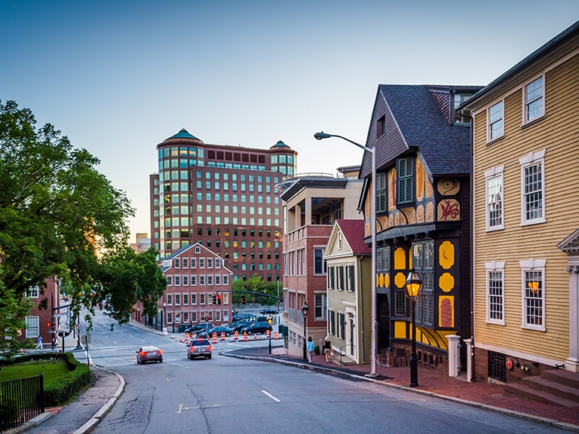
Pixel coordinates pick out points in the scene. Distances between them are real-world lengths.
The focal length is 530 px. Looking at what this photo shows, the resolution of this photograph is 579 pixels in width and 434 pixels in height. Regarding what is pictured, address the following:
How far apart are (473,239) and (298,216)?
98.9 feet

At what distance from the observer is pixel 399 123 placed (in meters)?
24.5

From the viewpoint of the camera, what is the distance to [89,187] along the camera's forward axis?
2723 cm

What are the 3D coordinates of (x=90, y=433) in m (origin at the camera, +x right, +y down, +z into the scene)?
(-4.63, 5.05, 12.11)

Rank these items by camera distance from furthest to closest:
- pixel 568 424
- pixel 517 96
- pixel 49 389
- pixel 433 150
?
pixel 433 150 → pixel 517 96 → pixel 49 389 → pixel 568 424

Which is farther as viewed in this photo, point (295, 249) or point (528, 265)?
point (295, 249)

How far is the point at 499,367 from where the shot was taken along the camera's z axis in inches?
733

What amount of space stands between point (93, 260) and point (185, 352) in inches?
1055

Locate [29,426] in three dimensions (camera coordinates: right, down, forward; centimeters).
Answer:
(-606, 488, 1204)

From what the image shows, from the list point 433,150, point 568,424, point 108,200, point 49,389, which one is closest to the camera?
point 568,424

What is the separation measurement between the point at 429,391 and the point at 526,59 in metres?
10.9

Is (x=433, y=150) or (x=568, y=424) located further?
(x=433, y=150)

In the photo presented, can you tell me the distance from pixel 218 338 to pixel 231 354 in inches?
851

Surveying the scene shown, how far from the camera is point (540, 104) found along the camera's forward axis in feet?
54.0

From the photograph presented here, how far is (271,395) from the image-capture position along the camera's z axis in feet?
55.6

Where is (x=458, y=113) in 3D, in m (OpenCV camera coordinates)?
(7.73, -4.74, 24.42)

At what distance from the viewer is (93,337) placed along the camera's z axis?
247ft

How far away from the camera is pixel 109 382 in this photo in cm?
2354

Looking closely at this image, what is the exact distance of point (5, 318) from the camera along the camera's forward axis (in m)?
16.1

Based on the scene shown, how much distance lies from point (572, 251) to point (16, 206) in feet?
80.3

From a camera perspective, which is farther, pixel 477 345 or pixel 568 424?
pixel 477 345

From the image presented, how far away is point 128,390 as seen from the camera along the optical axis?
68.9ft

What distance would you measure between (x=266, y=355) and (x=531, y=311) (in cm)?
3210
